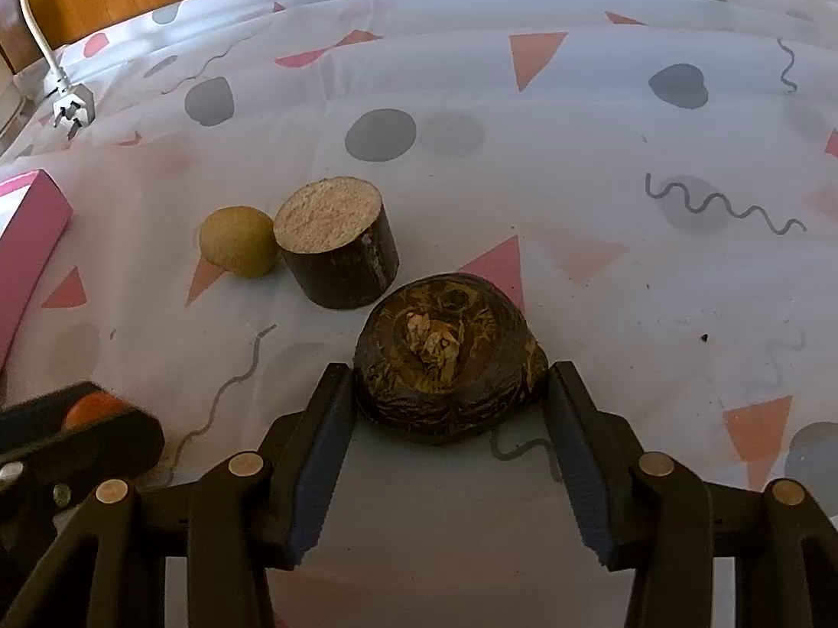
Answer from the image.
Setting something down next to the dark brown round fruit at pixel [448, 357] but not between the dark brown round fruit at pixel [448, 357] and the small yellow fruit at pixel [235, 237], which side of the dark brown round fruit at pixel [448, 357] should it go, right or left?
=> right
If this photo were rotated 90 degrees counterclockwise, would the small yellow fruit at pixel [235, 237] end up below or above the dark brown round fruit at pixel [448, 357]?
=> below
